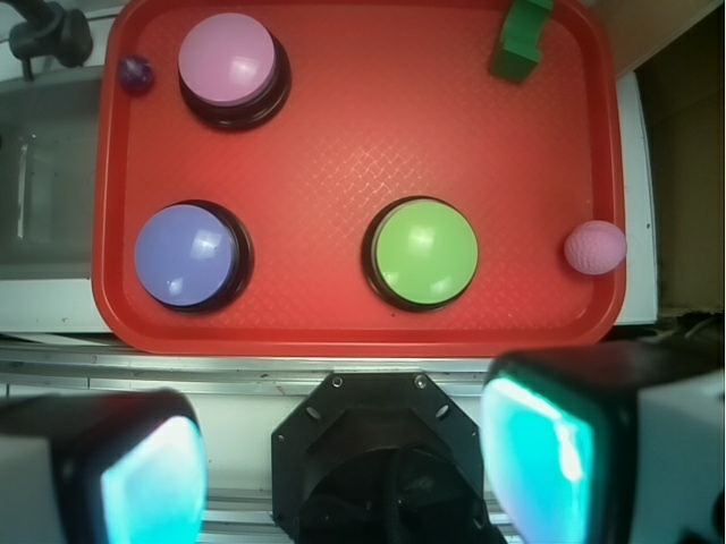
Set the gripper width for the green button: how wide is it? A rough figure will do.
Something like 7 centimeters.
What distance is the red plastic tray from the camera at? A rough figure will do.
Maybe 29 centimeters.
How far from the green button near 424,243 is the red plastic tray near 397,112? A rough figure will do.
My estimate is 11 centimeters.
